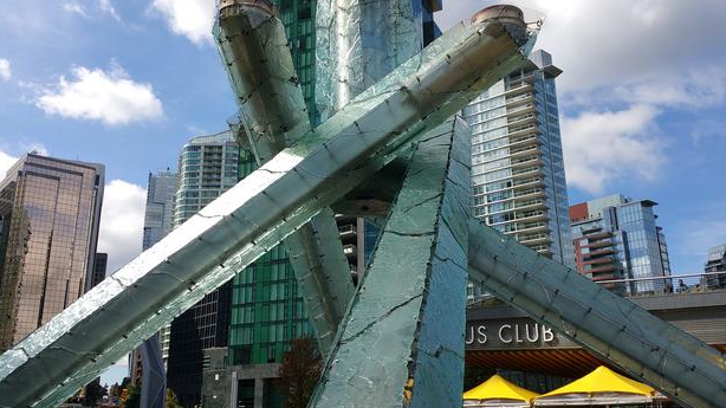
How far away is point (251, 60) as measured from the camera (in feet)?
39.1

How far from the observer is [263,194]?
34.5 ft

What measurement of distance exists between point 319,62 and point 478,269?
6.75 meters

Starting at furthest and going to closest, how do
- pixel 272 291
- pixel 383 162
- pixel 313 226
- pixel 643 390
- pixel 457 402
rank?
pixel 272 291
pixel 643 390
pixel 313 226
pixel 383 162
pixel 457 402

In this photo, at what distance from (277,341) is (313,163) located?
204 ft

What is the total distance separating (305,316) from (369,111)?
61.5m

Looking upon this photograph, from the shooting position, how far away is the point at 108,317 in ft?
31.7

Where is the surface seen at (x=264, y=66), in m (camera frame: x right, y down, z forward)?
(-1.86, -2.59, 12.06)

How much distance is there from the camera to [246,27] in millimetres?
11379

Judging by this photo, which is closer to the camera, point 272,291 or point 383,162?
point 383,162

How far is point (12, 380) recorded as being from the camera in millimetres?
9212

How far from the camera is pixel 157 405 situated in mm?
31729

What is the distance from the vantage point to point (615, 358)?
43.1ft

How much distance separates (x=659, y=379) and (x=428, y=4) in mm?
35239

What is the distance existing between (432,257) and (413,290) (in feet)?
2.72

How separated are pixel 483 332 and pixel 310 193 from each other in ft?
60.5

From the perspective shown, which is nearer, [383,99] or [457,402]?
[457,402]

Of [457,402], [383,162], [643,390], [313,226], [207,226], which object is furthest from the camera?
[643,390]

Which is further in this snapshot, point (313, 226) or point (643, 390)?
point (643, 390)

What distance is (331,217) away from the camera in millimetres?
14848

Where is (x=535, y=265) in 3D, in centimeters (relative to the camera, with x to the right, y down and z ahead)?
(354, 126, 1314)

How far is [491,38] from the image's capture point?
1084cm

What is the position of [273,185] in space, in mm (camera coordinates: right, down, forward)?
(-1477, -315, 10605)
